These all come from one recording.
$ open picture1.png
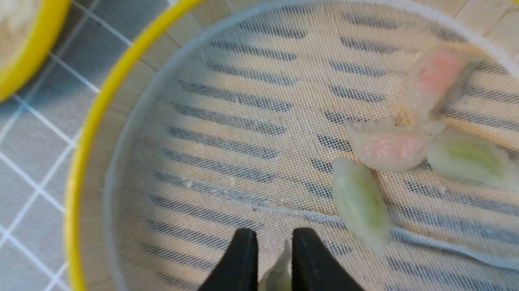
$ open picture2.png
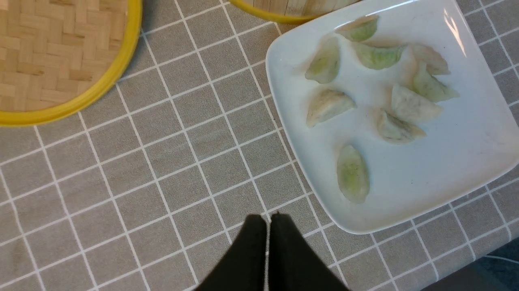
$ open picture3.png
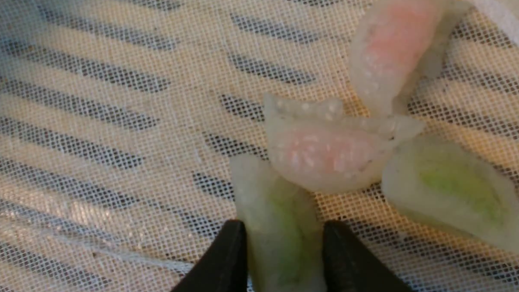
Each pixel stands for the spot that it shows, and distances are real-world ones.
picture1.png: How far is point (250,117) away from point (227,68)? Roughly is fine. About 3 cm.
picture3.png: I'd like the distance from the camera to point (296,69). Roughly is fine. About 12 cm.
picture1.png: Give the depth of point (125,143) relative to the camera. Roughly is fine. About 22 cm.
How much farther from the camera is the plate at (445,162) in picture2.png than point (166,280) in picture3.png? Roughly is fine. 28 cm.
